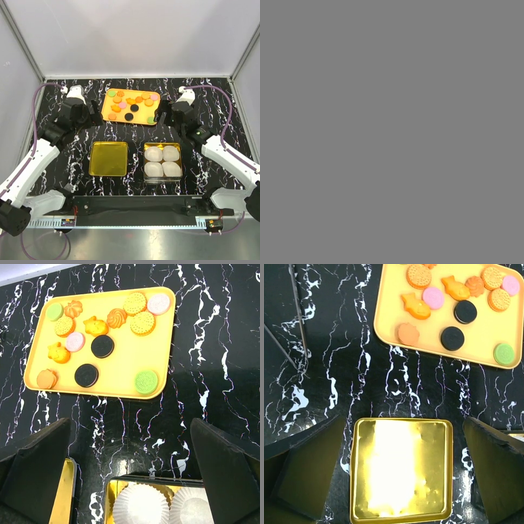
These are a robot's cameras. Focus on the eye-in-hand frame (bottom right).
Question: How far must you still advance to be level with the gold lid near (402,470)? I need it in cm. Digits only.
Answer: 5.8

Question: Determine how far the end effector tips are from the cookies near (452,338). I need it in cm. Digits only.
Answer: 29.9

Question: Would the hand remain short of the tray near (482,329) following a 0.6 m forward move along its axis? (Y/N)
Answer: N

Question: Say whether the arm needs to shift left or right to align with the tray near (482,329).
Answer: right

